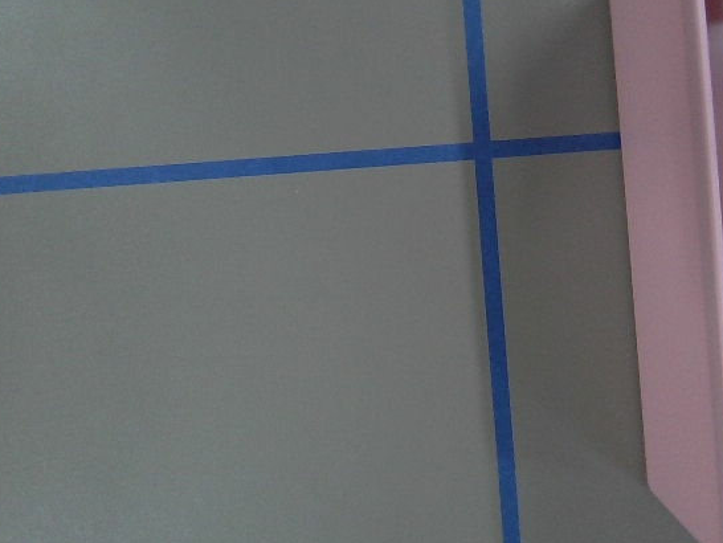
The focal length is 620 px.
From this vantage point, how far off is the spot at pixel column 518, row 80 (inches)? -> 14.1 inches, roughly.
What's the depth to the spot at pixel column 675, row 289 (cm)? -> Close to 30.2 centimeters.
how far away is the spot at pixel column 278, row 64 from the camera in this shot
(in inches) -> 14.1 inches or so.
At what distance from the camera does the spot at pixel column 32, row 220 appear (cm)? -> 35.9 centimeters.
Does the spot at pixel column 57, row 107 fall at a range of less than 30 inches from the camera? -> Yes.
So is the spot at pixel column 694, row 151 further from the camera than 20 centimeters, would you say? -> Yes.
